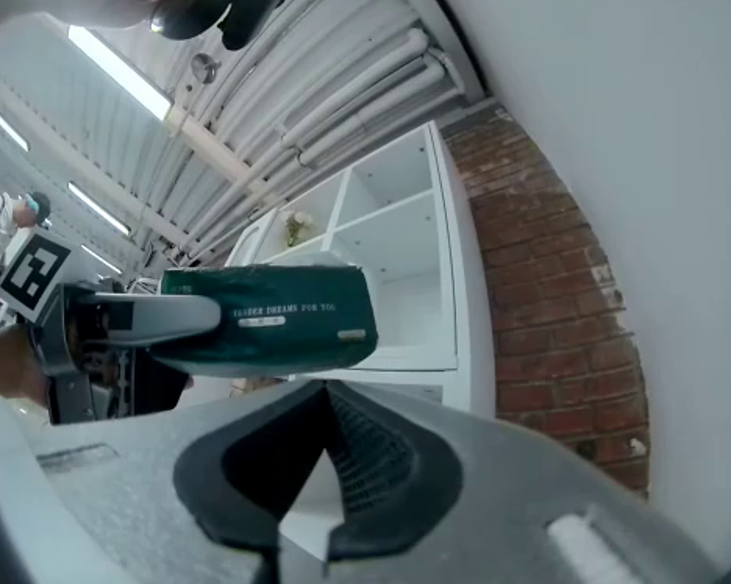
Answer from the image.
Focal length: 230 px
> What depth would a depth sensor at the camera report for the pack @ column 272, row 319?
Approx. 14.7 cm
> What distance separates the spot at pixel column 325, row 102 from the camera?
Approx. 104.5 cm
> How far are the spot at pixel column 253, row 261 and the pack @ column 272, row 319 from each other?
Approx. 79.4 cm
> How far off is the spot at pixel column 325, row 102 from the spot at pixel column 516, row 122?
Approx. 98.6 cm
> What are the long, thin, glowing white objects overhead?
They are ceiling lights.
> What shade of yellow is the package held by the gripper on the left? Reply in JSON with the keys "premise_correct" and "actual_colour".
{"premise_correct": false, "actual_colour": "dark green"}
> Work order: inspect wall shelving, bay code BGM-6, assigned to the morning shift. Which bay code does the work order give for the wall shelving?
BGM-6
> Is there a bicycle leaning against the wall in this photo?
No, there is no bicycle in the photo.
